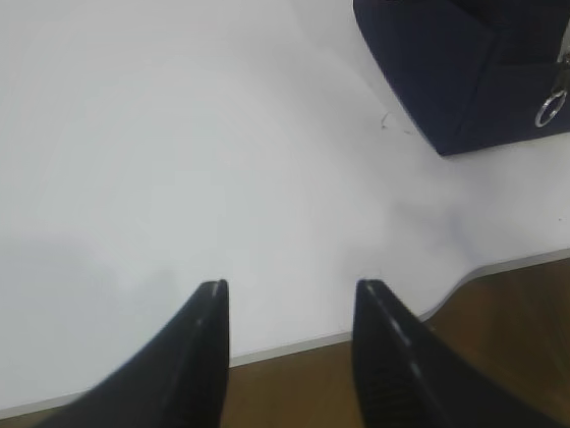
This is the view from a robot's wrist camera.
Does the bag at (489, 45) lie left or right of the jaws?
The lateral correction needed for the bag at (489, 45) is to the right.
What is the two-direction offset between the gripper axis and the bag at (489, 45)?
In the end effector's frame, pointing the fingers straight at the bag at (489, 45) calls for a shift of 12.6 centimeters to the right and 4.3 centimeters up.
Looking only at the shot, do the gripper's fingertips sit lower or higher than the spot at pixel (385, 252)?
The gripper's fingertips are lower in the shot.
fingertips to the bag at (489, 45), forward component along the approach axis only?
Along the tool axis, the bag at (489, 45) sits beyond the tool tip by 23.0 centimeters.
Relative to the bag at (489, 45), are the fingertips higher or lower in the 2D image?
In the 2D image, the fingertips appear lower than the bag at (489, 45).
